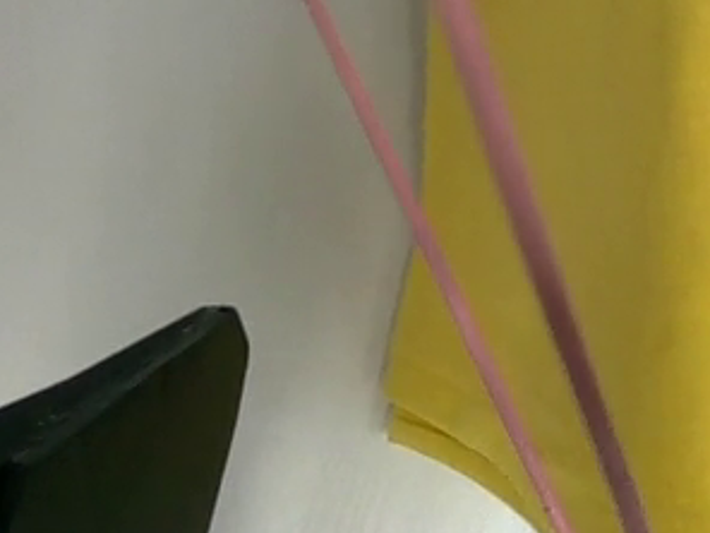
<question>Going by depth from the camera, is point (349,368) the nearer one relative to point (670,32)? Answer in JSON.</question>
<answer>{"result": false}</answer>
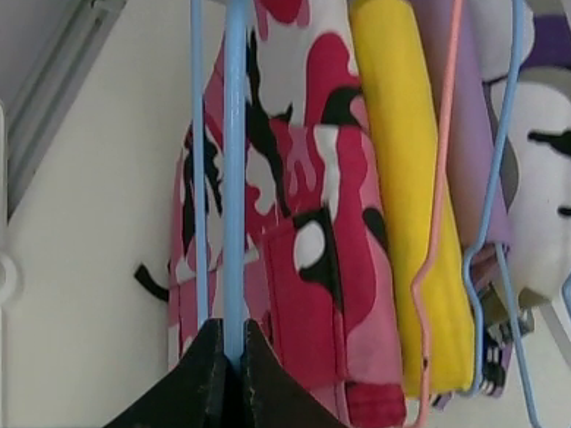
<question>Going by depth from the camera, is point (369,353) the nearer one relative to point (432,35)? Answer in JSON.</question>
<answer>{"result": true}</answer>
